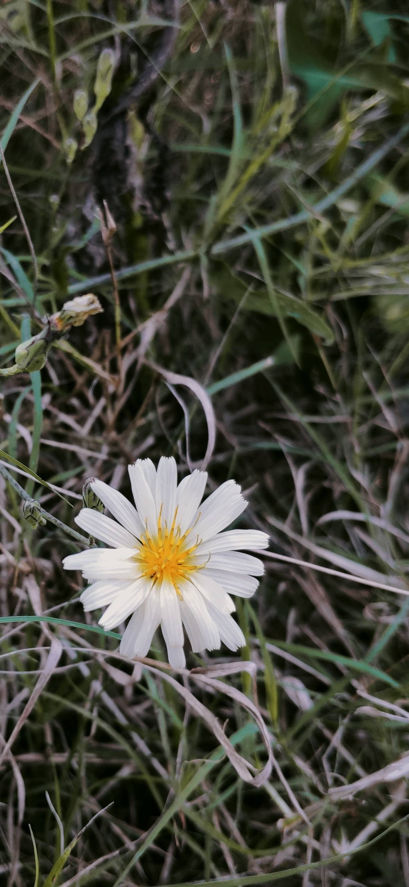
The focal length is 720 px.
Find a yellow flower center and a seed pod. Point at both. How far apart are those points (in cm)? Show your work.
Yellow flower center: at (167, 553), depth ~ 10.9 cm
Seed pod: at (104, 77), depth ~ 11.7 cm
Gap in the image plane ~ 7.7 cm
Depth gap = 11.7 - 10.9 = 0.8 cm
Distance = sqrt(gap in the image plane**2 + depth gap**2) = sqrt(7.7**2 + 0.8**2) = 7.7 cm
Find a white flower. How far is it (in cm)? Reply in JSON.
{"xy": [169, 560], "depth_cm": 10.8}
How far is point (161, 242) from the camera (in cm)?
15.0
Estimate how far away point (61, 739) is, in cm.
13.8
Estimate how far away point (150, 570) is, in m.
0.106
